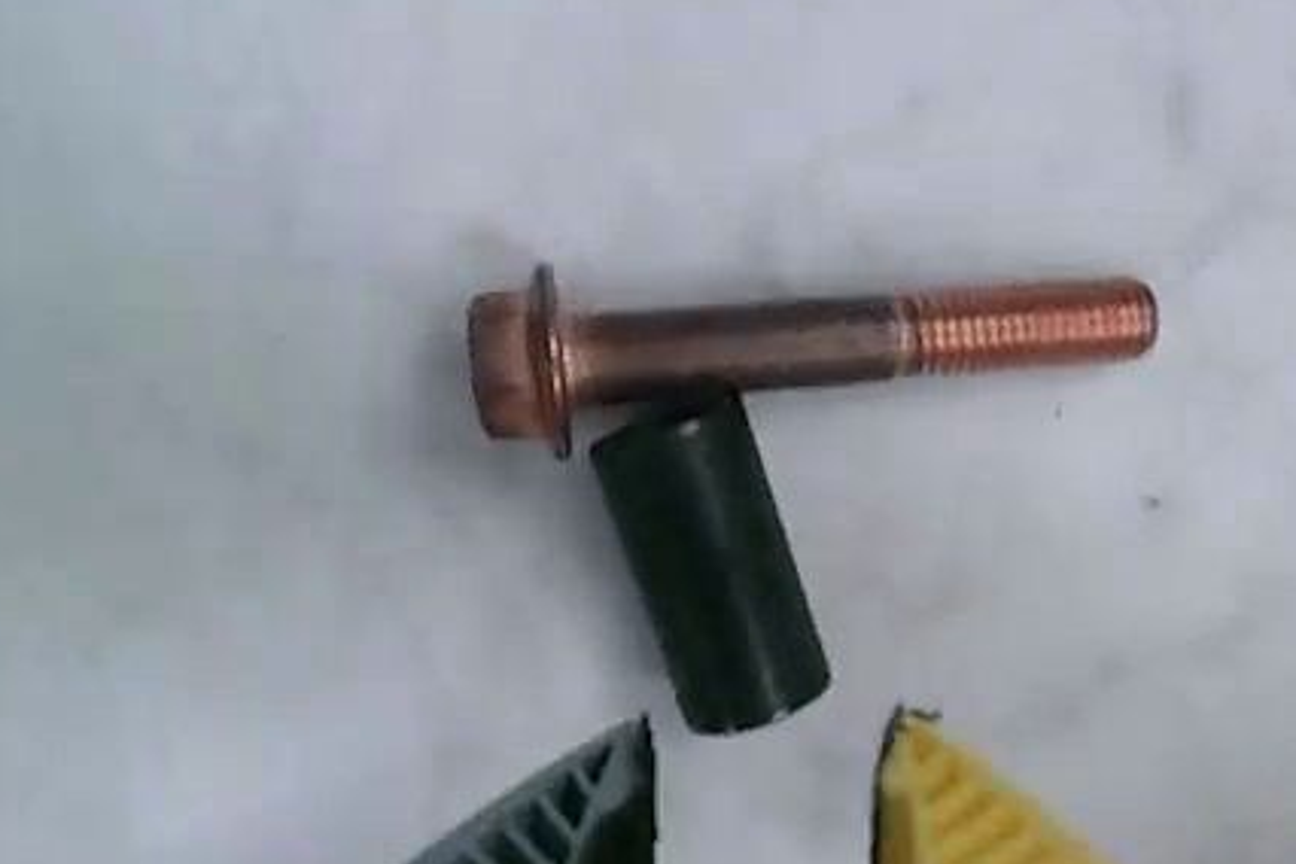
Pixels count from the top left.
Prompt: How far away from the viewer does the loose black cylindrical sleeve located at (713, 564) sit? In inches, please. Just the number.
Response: 5.8

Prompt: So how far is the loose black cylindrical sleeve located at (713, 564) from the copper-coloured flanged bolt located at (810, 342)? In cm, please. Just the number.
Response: 2.6

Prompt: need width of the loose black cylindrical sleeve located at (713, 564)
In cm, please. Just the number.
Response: 1.7

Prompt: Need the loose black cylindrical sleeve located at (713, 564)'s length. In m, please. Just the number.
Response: 0.038

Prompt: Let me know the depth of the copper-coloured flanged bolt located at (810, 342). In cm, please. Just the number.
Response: 14.8

